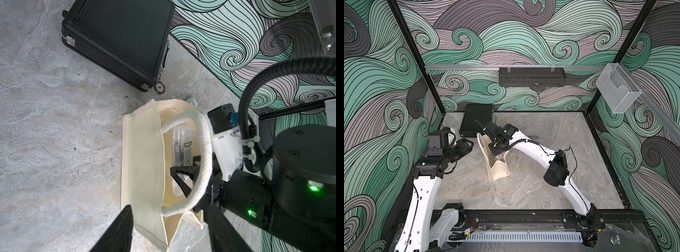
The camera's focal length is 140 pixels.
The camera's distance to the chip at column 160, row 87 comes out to 453 mm.
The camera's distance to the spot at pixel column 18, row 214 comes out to 227 mm.
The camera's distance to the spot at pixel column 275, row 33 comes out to 501 mm.
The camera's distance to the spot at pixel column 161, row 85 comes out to 459 mm.
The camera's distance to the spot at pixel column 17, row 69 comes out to 259 mm.
